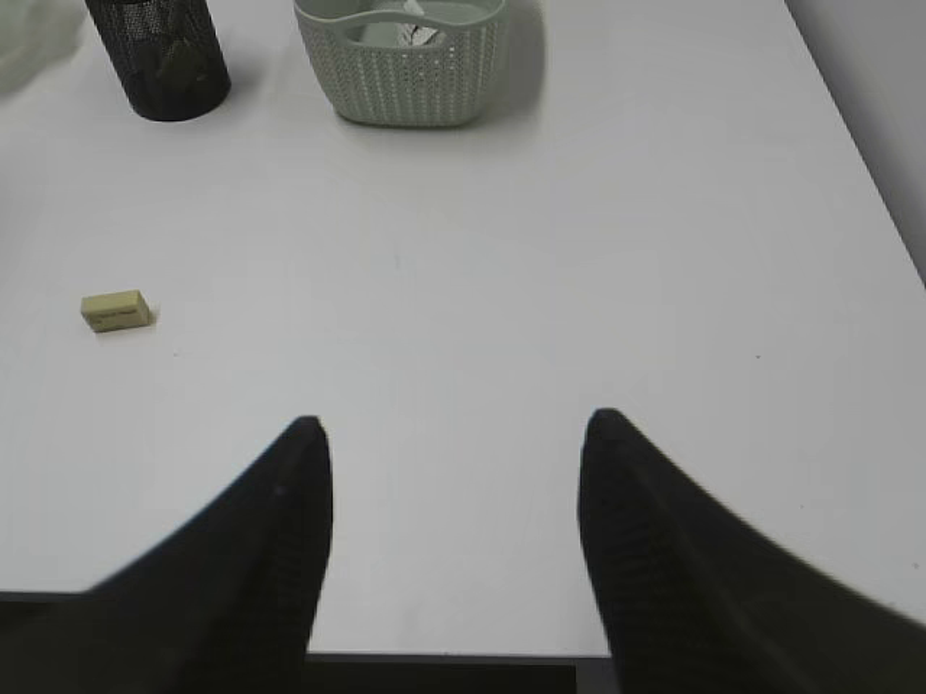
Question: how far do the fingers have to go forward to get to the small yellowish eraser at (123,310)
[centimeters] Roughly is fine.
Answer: roughly 28 cm

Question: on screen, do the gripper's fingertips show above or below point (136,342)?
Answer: below

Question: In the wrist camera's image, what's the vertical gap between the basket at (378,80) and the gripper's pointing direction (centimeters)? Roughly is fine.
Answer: 2 cm up

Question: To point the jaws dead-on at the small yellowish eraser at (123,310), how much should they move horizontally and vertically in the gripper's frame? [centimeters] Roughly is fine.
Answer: 19 cm left, 9 cm down

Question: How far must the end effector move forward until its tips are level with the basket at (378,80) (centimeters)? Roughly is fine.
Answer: roughly 41 cm

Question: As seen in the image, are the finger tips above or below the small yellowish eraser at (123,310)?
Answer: below

